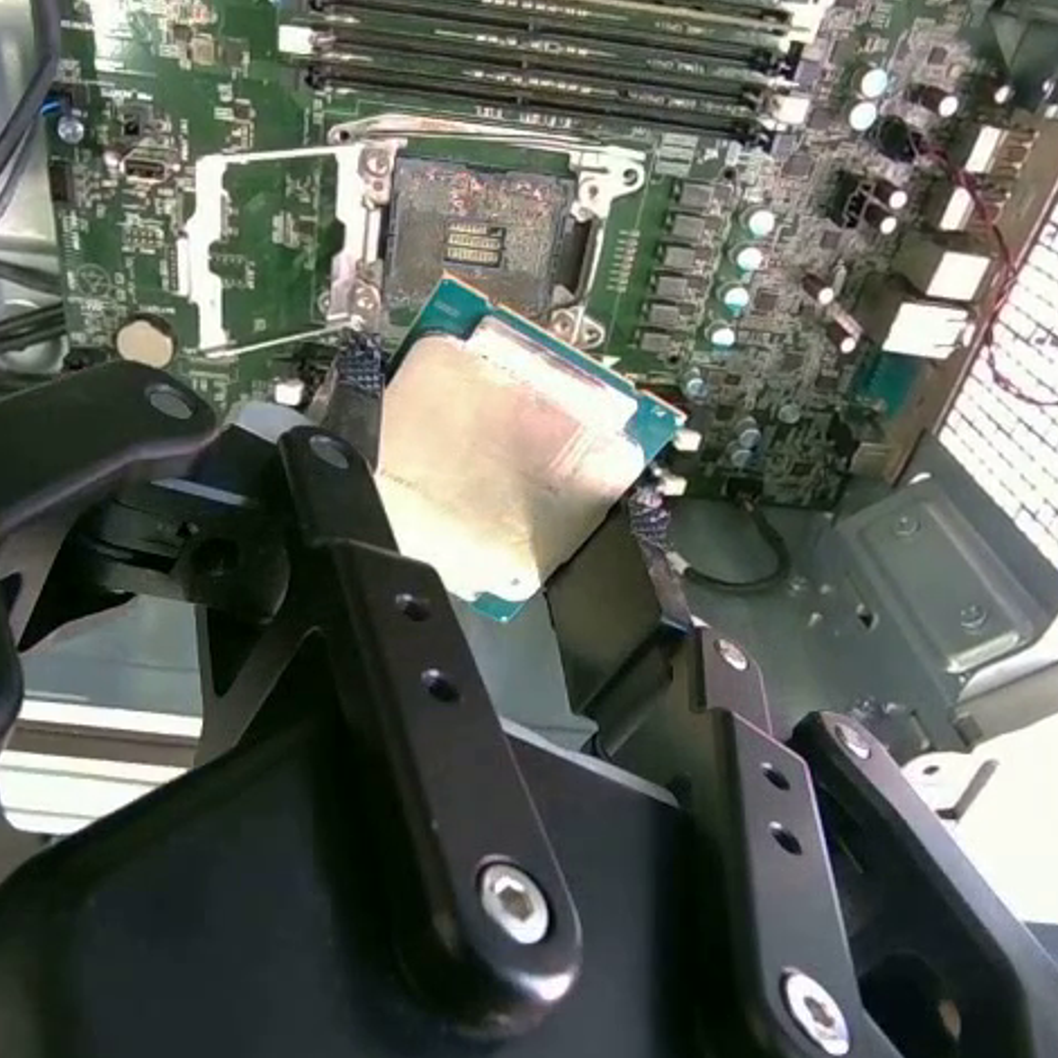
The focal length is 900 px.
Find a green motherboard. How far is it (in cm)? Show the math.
Pixel: (278, 160)
Opposite edges: (61, 248), (894, 248)
Span in pixels = 894 - 61 = 833 px
True span ~ 28.4 cm
Depth = focal length * true span / span in pixels = 900 * 28.4 / 833 = 30.7 cm
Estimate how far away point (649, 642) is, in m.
0.125
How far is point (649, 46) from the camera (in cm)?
26.5
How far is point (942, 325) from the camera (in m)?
0.286
